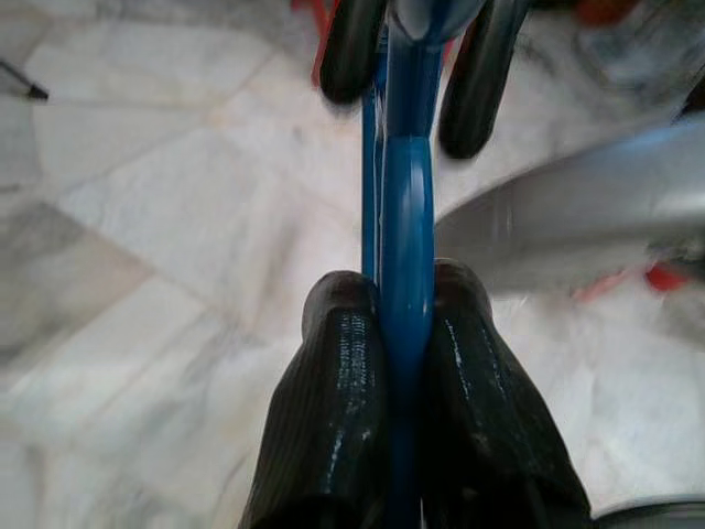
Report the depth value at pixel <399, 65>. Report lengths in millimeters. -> 72
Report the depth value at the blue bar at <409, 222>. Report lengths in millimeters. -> 75
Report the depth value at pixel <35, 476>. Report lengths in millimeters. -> 648
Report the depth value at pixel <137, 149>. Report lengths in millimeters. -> 897
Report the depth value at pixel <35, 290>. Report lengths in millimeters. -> 778
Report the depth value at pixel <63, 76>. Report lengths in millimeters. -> 917
